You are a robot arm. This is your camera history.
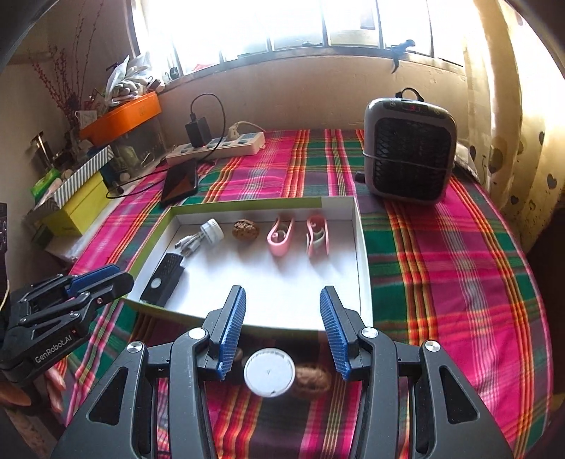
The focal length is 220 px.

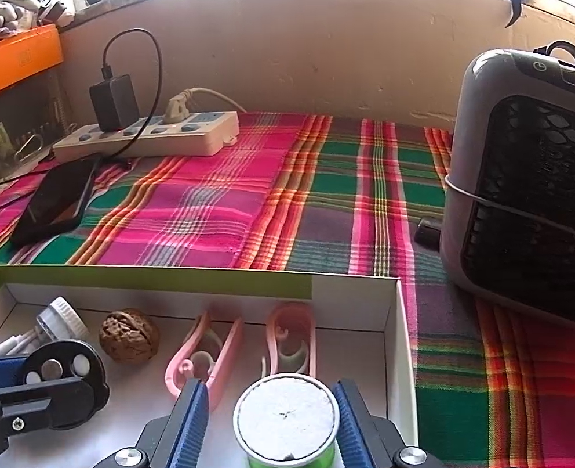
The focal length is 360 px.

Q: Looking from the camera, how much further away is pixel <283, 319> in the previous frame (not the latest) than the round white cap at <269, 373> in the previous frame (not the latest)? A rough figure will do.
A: About 6cm.
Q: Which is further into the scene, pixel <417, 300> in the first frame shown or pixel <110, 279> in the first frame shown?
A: I think pixel <417, 300> in the first frame shown.
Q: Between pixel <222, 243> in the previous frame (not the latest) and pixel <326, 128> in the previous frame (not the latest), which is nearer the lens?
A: The nearer one is pixel <222, 243> in the previous frame (not the latest).
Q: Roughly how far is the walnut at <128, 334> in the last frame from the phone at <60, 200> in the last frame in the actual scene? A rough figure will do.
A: Around 22cm.
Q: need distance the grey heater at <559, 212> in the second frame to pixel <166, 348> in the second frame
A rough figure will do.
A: I'd say 20cm.
